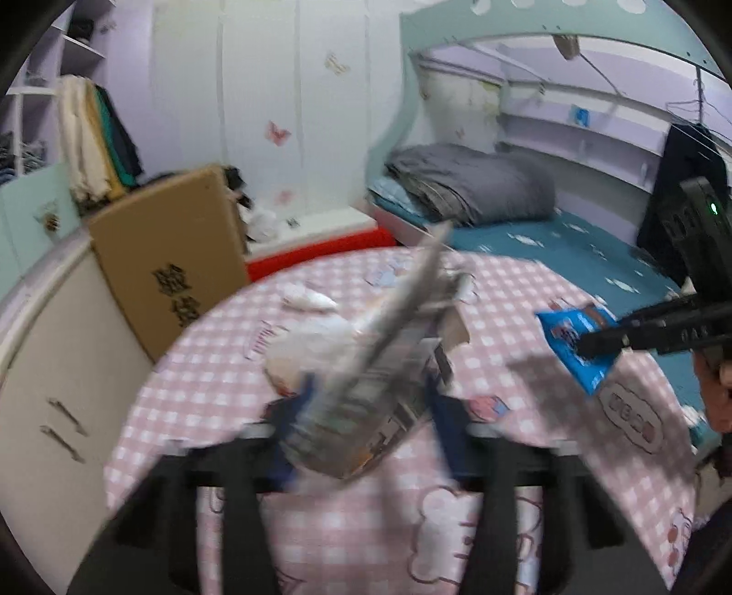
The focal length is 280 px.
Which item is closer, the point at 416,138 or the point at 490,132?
the point at 416,138

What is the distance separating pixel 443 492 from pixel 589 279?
1.10 meters

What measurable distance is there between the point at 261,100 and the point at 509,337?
1484 millimetres

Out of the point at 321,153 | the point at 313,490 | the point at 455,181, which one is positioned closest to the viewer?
the point at 313,490

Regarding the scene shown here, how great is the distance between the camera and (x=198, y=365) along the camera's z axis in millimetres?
239

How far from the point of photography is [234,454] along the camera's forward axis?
64 mm

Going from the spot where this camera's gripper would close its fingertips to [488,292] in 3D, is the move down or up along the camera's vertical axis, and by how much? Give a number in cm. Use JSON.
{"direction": "up", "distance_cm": 5.2}

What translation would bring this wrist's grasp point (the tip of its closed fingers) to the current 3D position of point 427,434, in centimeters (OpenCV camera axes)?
(4.2, 5.7, 5.3)

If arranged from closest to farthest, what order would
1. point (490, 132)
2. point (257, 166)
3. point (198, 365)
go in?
point (198, 365)
point (257, 166)
point (490, 132)

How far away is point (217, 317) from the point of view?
0.30 metres

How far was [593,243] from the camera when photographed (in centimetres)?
113.2

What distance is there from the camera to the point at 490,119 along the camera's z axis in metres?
1.63

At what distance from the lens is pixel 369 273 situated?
36.0 cm

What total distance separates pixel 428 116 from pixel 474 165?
1.898ft

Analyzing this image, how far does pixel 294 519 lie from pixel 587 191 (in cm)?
208.2

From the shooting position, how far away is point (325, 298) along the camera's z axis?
0.30 metres

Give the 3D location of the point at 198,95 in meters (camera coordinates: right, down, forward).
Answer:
(-0.815, -1.010, 0.874)

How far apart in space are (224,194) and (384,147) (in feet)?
3.70

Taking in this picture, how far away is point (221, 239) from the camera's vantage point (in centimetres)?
72.4

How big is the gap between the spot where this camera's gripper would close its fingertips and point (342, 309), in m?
0.18

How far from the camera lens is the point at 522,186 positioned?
1182 mm

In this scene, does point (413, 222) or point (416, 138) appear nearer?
point (413, 222)

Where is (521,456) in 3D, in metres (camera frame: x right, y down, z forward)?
(0.046, 0.045, 0.066)

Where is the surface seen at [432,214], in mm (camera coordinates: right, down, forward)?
(299, -427, 1247)

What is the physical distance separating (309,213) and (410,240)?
606mm

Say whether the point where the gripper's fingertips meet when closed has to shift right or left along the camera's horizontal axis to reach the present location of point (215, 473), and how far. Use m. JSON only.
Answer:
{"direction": "left", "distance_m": 0.044}

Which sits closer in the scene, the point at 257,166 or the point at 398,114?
the point at 257,166
